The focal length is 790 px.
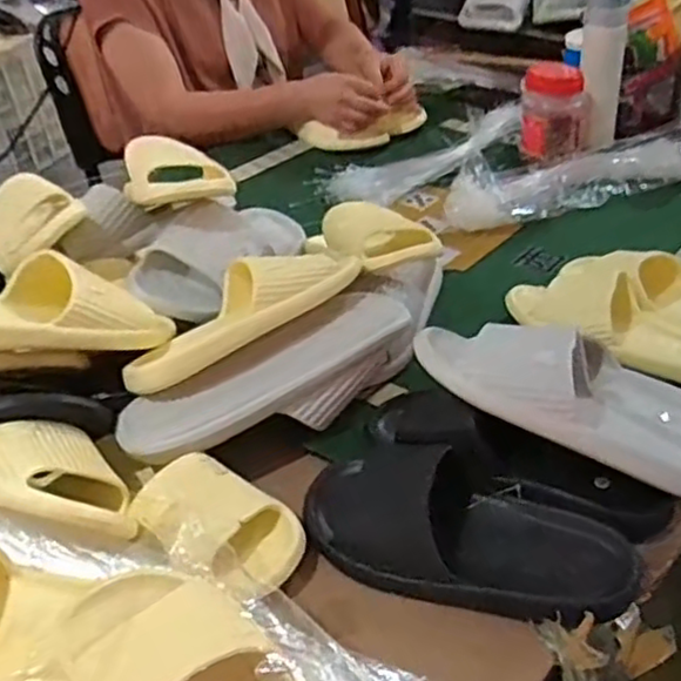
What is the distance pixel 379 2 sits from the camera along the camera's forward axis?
7.425 ft

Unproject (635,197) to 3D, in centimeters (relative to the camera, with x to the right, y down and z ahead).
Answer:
(43.2, -20.8, 113.0)

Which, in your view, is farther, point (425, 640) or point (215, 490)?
point (215, 490)

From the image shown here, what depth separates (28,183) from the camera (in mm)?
892

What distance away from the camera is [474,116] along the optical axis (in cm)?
140.2

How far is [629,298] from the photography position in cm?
83.2

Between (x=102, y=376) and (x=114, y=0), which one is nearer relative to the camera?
(x=102, y=376)

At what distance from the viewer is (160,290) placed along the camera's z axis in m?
0.89

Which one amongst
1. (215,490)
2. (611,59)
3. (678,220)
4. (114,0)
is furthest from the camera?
(114,0)

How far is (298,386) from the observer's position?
72.2 centimetres

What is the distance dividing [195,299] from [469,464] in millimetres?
383

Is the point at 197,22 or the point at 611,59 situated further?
the point at 197,22

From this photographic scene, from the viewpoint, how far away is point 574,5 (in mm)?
1478

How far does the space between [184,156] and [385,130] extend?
469mm

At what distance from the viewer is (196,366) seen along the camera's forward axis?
0.74 m

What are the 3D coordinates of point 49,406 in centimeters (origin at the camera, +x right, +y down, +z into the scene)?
(-23.4, 5.8, 69.4)

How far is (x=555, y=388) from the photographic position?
604 millimetres

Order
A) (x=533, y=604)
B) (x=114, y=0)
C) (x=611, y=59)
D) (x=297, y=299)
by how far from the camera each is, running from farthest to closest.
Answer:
(x=114, y=0) → (x=611, y=59) → (x=297, y=299) → (x=533, y=604)

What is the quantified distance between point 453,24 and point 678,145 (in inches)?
23.72

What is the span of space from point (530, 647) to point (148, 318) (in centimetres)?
46.1

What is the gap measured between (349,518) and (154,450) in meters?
0.18

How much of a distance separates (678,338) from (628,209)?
0.36 metres

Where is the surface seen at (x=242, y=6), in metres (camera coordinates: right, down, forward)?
(-0.155, -0.559, 1.448)
